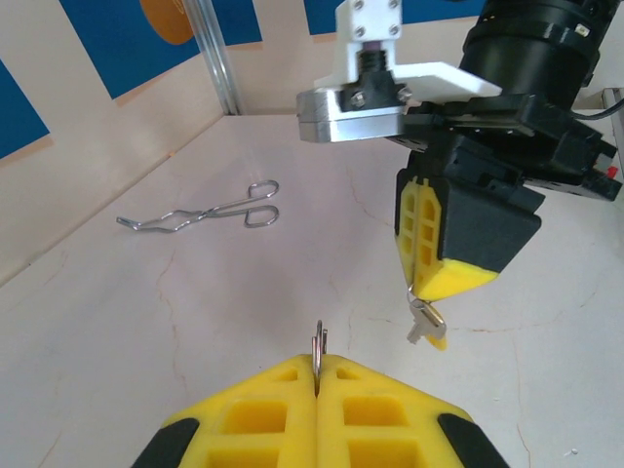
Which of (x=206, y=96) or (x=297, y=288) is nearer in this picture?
(x=297, y=288)

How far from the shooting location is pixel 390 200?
48.1 cm

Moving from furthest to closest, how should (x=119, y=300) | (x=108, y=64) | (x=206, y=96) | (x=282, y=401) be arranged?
(x=206, y=96), (x=108, y=64), (x=119, y=300), (x=282, y=401)

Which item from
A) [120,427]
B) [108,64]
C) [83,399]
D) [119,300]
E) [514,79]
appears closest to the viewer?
[514,79]

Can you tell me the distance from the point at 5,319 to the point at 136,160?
1.173 feet

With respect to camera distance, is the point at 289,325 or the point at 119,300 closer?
the point at 289,325

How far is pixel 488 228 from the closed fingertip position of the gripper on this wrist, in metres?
0.124

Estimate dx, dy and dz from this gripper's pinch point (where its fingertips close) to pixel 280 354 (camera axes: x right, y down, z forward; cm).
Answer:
(-3.0, 7.2, 24.4)

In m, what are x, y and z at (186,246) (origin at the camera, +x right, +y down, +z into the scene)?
(-0.162, 0.016, 0.494)

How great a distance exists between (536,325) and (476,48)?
23.0cm

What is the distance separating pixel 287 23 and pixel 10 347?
27.13 inches

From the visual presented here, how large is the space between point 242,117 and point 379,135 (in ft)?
2.368

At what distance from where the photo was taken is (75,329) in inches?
16.41

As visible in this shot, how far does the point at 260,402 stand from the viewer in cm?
7.1

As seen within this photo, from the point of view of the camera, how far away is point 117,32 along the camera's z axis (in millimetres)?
658

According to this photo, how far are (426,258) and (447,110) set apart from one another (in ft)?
0.242

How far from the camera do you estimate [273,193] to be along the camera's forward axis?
548 mm

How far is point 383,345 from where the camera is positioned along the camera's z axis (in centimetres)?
32.3

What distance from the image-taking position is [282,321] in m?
0.367

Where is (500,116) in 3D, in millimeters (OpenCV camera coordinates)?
(74, -46, 150)

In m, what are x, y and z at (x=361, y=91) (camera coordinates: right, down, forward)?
(0.019, -0.056, 0.149)

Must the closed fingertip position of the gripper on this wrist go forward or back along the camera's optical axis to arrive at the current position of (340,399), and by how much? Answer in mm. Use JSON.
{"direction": "back", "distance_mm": 23}

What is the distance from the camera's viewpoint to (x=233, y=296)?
15.96 inches

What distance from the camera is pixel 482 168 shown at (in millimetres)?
178

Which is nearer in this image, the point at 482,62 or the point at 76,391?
the point at 482,62

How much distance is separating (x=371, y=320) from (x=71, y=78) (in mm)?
596

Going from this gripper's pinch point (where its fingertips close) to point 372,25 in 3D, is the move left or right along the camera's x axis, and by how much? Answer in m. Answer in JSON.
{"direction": "right", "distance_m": 0.021}
